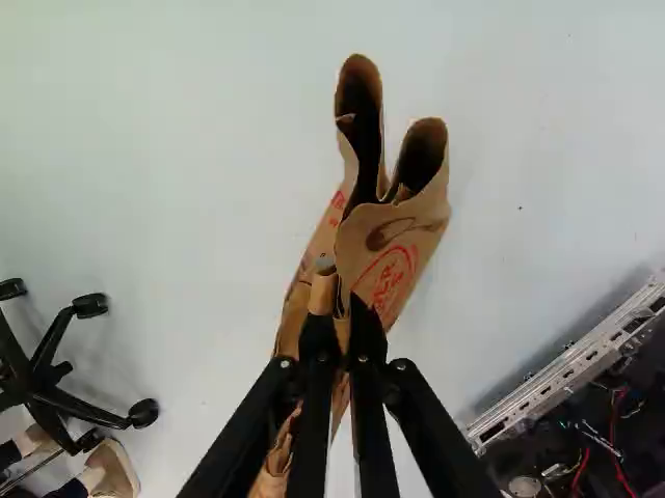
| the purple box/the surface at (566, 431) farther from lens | Can't see any purple box |
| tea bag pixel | Not in frame |
